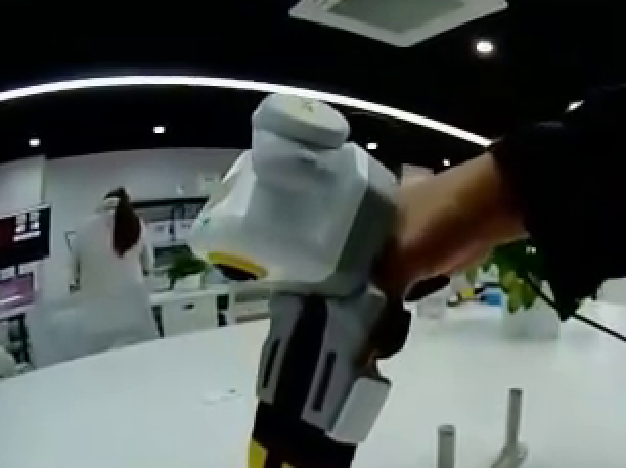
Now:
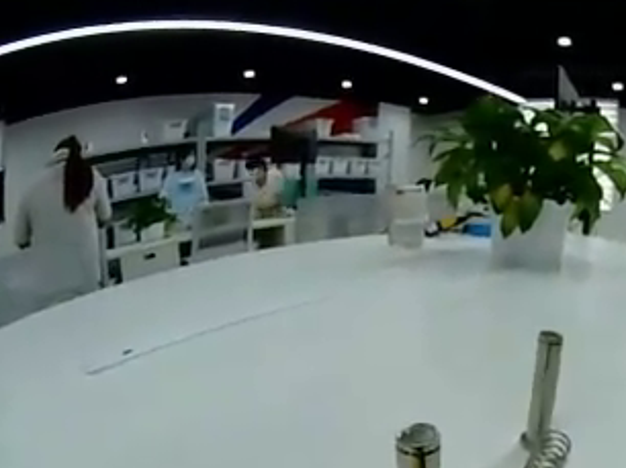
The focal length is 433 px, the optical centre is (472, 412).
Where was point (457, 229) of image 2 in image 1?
[475, 299]
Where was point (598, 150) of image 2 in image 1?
hidden
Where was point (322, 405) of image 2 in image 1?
[386, 430]
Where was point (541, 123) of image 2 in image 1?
hidden
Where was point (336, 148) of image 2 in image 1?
hidden
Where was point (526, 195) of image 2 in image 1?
[528, 277]
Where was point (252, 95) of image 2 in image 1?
hidden
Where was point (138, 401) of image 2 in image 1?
hidden
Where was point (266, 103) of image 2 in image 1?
hidden
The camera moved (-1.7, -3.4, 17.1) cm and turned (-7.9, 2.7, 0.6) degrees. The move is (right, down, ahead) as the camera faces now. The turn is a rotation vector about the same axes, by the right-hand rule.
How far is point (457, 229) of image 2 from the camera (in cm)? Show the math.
In image 1: (475, 299)
Lens distortion: too large to triangulate
Depth by eye ≈ 133.1 cm
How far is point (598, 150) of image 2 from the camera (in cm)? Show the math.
In image 1: hidden, so can't triangulate
Depth by eye ≈ 64.4 cm
